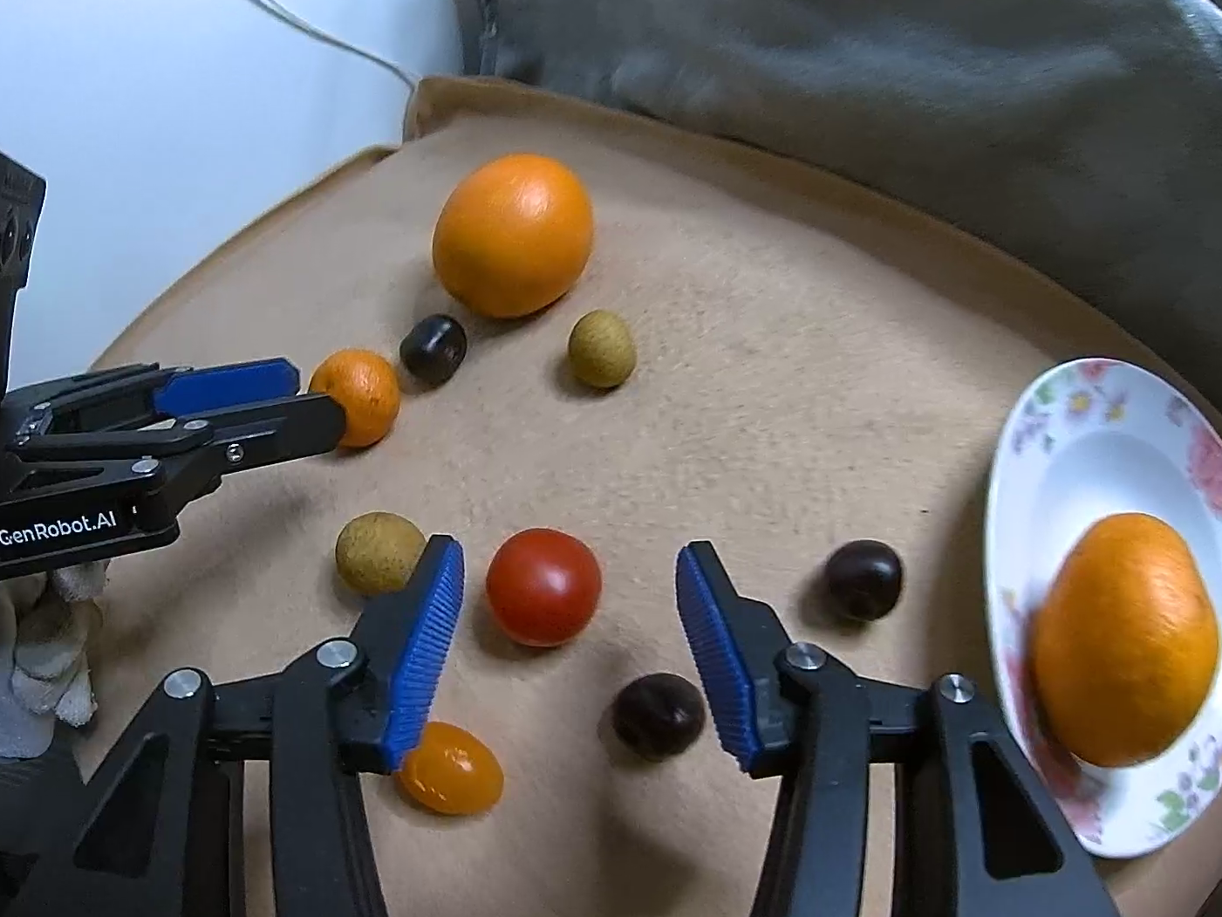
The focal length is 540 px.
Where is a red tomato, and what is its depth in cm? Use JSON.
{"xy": [542, 575], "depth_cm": 13.3}
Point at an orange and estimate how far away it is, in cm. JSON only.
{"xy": [514, 233], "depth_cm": 19.0}
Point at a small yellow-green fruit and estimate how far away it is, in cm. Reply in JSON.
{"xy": [378, 548], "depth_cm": 14.6}
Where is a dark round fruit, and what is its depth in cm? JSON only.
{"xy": [658, 713], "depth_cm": 11.4}
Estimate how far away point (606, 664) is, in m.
0.139
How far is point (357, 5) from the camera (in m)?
0.267
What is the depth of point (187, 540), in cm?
18.4
